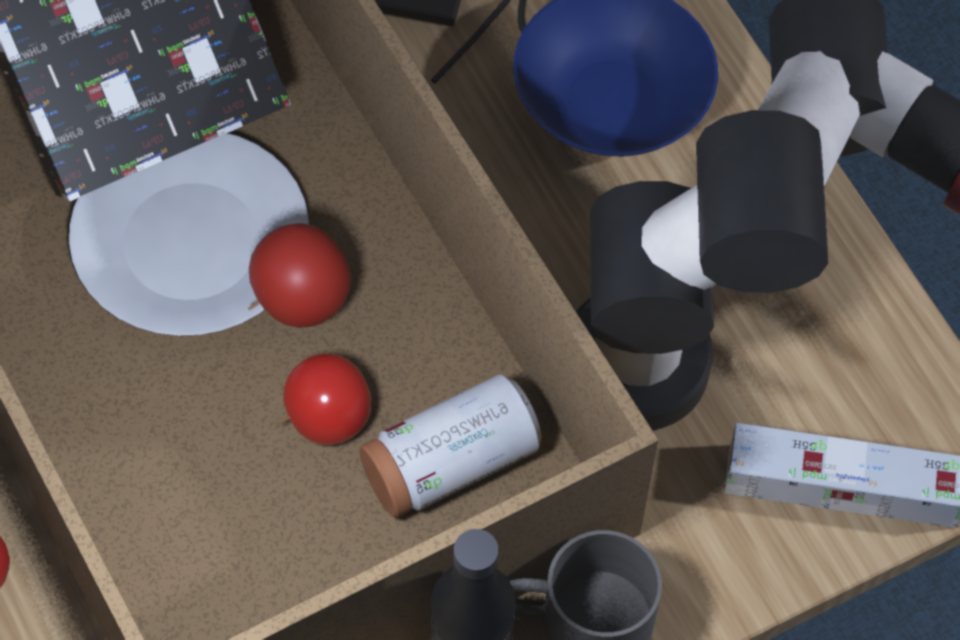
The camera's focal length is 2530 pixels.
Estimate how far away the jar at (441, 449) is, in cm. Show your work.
Physical span ≈ 13.7 cm
Edge pixels: (371, 484), (531, 406)
Span in pixels = √((531 − 371)² + (484 − 406)²) = 178 px
Depth = focal length × physical span ÷ span in pixels = 2530 × 13.7 ÷ 178 = 194.7 cm
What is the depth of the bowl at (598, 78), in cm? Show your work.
Physical span ≈ 17.0 cm
Edge pixels: (514, 78), (717, 78)
Span in pixels = 717 − 514 = 203 px
Depth = focal length × physical span ÷ span in pixels = 2530 × 17.0 ÷ 203 = 211.9 cm
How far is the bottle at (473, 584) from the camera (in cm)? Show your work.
Physical span ≈ 5.3 cm
Edge pixels: (435, 584), (511, 584)
Span in pixels = 511 − 435 = 76 px
Depth = focal length × physical span ÷ span in pixels = 2530 × 5.3 ÷ 76 = 176.4 cm
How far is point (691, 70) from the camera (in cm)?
214.3
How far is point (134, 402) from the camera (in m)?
2.006
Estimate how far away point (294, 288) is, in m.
1.955
